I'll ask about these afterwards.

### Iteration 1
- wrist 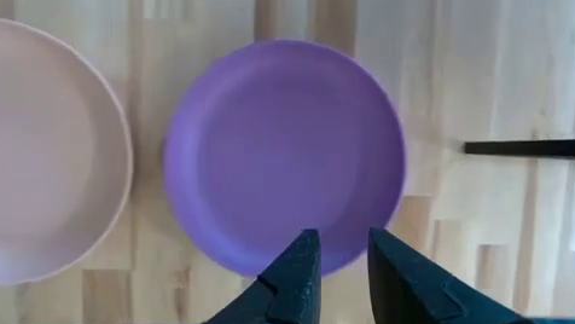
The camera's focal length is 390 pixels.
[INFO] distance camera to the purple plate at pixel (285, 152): 0.34 metres
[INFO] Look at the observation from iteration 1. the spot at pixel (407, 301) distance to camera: 0.07 metres
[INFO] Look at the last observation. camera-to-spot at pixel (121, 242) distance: 0.33 metres

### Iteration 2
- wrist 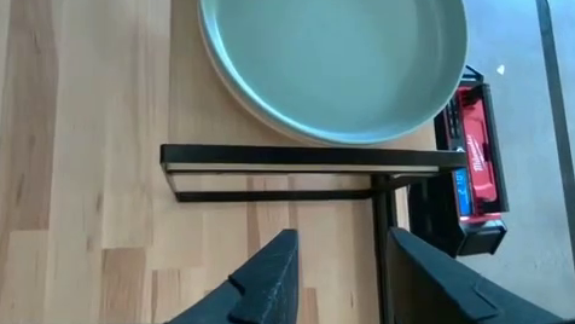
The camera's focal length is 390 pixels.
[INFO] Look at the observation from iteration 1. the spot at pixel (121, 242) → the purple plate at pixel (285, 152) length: 0.16 metres
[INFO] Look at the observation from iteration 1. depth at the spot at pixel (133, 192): 0.33 metres
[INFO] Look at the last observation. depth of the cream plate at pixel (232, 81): 0.23 metres
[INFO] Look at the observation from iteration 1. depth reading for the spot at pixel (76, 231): 0.33 metres
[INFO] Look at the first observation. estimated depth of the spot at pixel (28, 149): 0.32 metres
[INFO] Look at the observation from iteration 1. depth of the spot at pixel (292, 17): 0.34 metres
